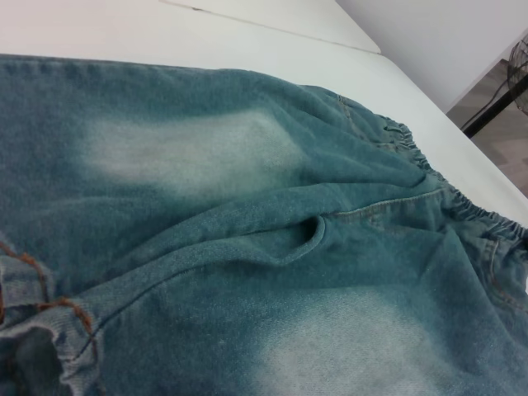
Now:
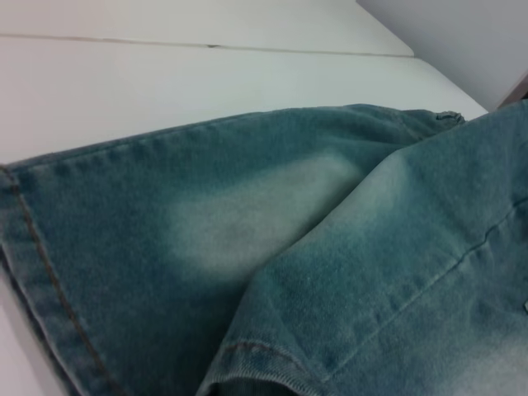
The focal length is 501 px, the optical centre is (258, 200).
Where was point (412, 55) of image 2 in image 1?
[379, 53]
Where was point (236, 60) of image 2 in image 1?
[217, 25]
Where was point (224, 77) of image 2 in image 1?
[205, 36]
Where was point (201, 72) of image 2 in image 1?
[185, 28]
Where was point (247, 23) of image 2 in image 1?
out of view
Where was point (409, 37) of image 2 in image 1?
[378, 37]
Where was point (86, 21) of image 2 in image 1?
out of view
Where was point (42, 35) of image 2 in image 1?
out of view
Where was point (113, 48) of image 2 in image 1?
out of view
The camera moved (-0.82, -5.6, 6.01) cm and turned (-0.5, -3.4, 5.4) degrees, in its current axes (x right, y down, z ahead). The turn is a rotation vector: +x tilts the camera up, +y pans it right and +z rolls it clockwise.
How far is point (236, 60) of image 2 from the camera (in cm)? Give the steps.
Same point in image 1: (217, 25)
Lens distortion: small
Without the rotation = (217, 25) rotated by (0.5, 3.4, -5.4) degrees = (230, 24)
Disparity in y = 24 - 60 = -36 px
Pixels from centre = 24 - 200 = -176 px
Depth = (focal length * move down - pixels from centre * move ahead) / disparity = (501 * (-5.6) - (-176) * 6.01) / (-36) = (-2805.6 - (-1057.76)) / (-36) = -1747.84 / (-36) = 48.6 cm
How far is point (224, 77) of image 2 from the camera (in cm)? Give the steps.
Same point in image 1: (205, 36)
Lens distortion: small
Without the rotation = (205, 36) rotated by (0.5, 3.4, -5.4) degrees = (219, 36)
Disparity in y = 36 - 77 = -41 px
Pixels from centre = 36 - 200 = -164 px
Depth = (focal length * move down - pixels from centre * move ahead) / disparity = (501 * (-5.6) - (-164) * 6.01) / (-41) = (-2805.6 - (-985.64)) / (-41) = -1819.96 / (-41) = 44.4 cm
